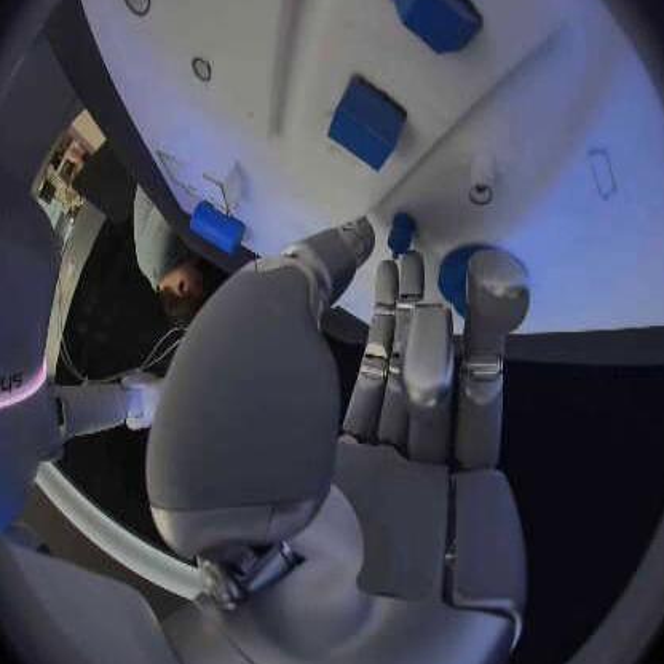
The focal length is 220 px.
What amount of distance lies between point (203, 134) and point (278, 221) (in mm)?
94

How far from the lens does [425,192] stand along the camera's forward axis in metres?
0.10

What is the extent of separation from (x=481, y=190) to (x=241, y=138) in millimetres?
132

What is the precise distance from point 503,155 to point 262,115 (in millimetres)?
112

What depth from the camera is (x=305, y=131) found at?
0.09 m

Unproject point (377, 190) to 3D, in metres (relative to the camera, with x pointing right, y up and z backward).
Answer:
(0.025, 0.061, -0.106)

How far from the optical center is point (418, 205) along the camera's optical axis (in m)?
0.11

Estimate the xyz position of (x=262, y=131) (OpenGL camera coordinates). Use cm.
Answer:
(-3.8, 8.7, -9.5)

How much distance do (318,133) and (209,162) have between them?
0.10 meters

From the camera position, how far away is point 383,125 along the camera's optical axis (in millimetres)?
58

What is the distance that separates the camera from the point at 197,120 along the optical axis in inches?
3.71

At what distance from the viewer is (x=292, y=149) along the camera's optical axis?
0.345ft

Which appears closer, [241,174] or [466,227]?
[466,227]

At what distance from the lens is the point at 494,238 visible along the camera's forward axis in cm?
9.8

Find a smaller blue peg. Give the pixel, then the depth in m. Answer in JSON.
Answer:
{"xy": [401, 229], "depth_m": 0.116}

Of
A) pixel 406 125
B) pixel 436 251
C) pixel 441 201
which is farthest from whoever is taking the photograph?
pixel 436 251

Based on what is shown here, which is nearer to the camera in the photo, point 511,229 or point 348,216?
point 511,229

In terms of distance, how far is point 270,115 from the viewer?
0.271 ft
